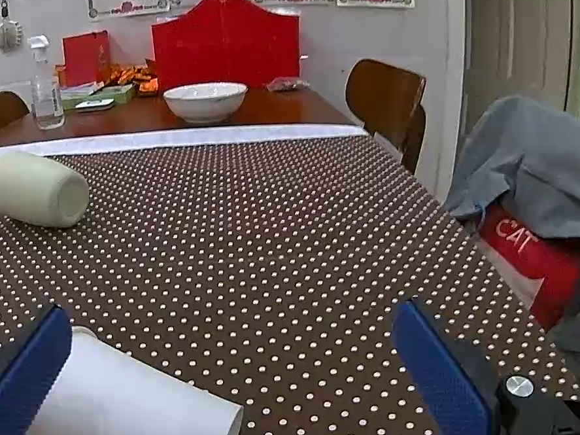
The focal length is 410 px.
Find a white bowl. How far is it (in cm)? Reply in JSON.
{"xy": [209, 101], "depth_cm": 74.2}
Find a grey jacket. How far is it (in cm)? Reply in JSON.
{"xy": [569, 180], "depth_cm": 42.3}
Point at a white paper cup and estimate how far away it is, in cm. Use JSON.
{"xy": [115, 420], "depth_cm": 13.9}
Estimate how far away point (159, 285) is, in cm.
31.8
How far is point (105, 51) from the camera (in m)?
1.214
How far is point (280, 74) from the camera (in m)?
1.118
